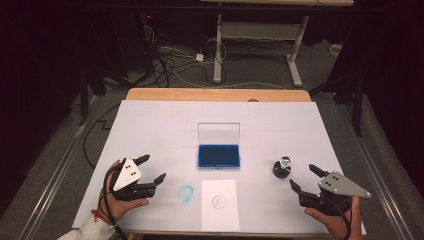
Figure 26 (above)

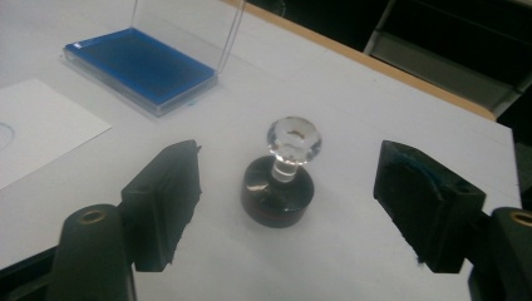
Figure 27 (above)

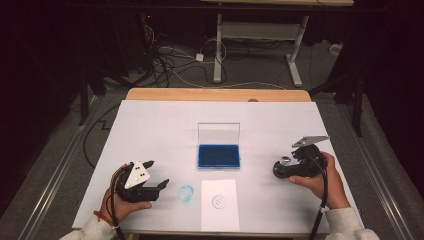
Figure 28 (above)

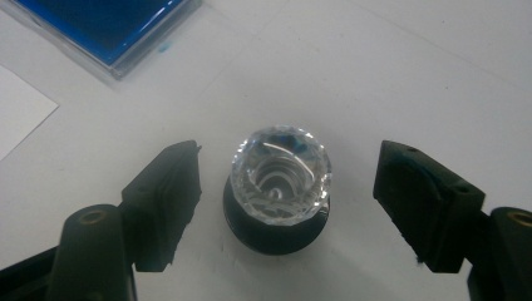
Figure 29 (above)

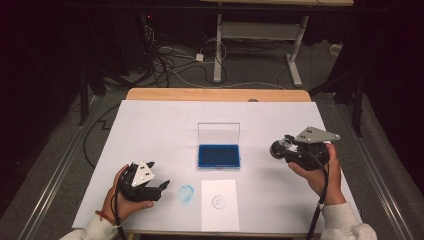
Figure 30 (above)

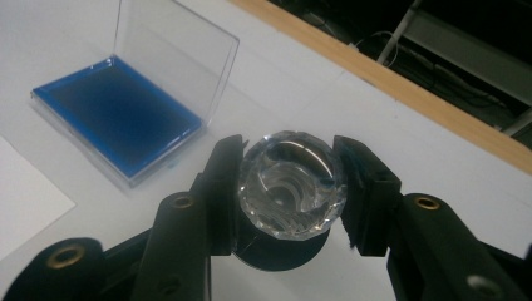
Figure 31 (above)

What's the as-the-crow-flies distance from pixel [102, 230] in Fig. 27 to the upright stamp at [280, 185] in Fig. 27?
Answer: I get 5.5 inches.
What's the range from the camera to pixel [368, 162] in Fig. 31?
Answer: Depth: 3.3 inches.
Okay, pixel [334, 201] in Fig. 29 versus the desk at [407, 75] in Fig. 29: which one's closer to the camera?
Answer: That's pixel [334, 201] in Fig. 29.
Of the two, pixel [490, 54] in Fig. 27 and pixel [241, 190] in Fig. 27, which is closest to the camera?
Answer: Pixel [241, 190] in Fig. 27 is in front.
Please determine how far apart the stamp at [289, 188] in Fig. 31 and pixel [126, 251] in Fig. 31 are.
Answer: The distance is about 1.9 inches.
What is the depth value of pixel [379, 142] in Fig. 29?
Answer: The camera is 6.7 inches from pixel [379, 142] in Fig. 29.
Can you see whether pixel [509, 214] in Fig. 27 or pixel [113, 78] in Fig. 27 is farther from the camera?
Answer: My answer is pixel [113, 78] in Fig. 27.
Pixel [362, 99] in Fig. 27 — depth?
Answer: It's 14.0 inches away.
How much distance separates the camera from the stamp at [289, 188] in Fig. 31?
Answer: The depth is 3.5 inches.
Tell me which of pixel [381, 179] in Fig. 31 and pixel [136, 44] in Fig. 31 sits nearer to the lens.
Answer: I'd say pixel [381, 179] in Fig. 31.
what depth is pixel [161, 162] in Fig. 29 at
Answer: The camera is 3.3 inches from pixel [161, 162] in Fig. 29.
